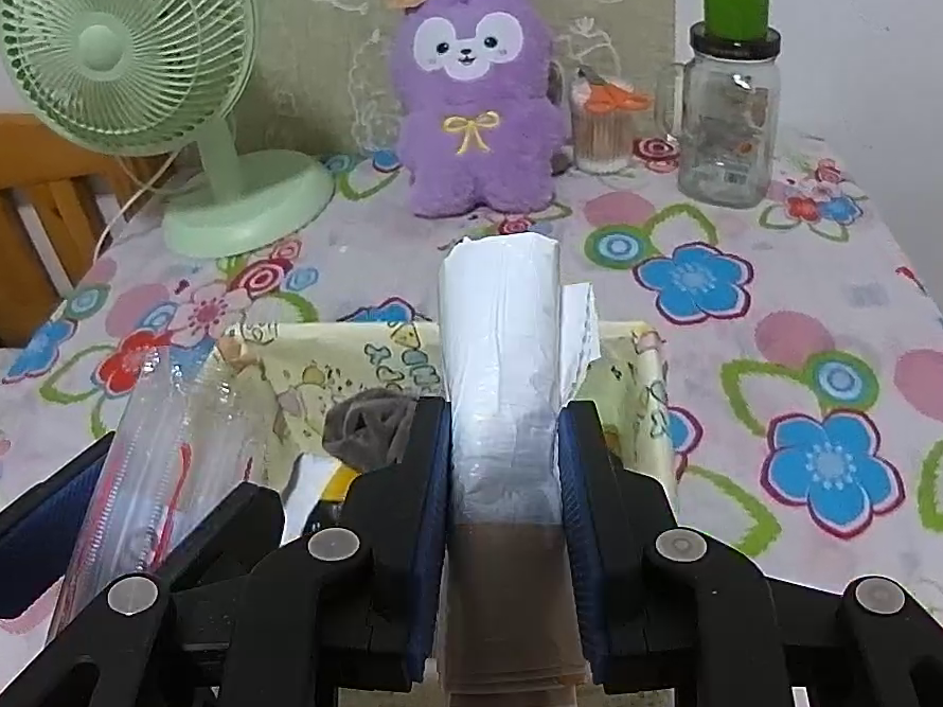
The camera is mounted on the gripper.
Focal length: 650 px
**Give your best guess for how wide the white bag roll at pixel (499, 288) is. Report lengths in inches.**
About 0.9in, judging by the image.

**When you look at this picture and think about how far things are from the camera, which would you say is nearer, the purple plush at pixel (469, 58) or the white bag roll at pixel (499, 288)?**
The white bag roll is nearer the lens.

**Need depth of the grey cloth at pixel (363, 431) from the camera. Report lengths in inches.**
I'd say 9.6in.

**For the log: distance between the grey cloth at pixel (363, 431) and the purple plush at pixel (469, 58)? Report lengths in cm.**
Around 34.7cm, point to point.

